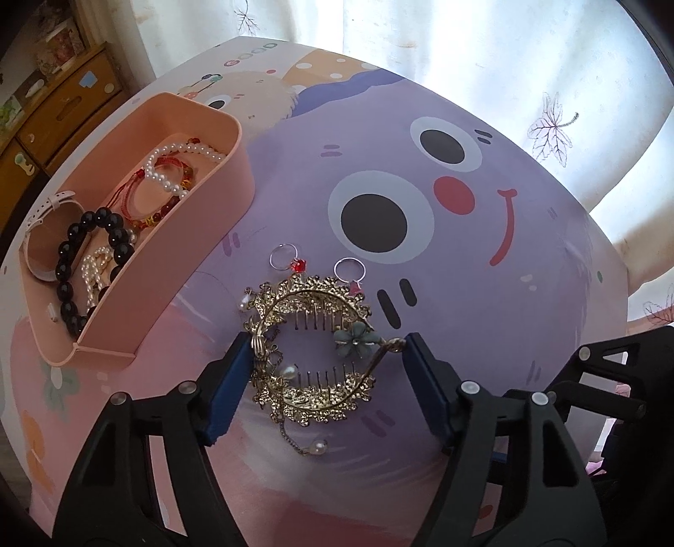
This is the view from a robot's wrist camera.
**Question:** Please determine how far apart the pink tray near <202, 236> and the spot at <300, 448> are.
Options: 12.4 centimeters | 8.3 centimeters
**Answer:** 12.4 centimeters

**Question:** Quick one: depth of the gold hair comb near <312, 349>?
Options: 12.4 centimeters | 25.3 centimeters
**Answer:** 12.4 centimeters

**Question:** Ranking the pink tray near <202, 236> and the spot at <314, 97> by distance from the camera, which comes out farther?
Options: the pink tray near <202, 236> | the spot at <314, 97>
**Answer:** the spot at <314, 97>

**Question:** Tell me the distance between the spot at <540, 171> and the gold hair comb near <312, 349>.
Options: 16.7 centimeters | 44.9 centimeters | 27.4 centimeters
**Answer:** 27.4 centimeters

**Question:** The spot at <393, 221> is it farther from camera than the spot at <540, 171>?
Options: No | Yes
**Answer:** No

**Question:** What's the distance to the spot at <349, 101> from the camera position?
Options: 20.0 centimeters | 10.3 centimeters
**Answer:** 20.0 centimeters

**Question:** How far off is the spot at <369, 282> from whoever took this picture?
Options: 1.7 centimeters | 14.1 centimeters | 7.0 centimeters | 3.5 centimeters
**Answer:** 14.1 centimeters

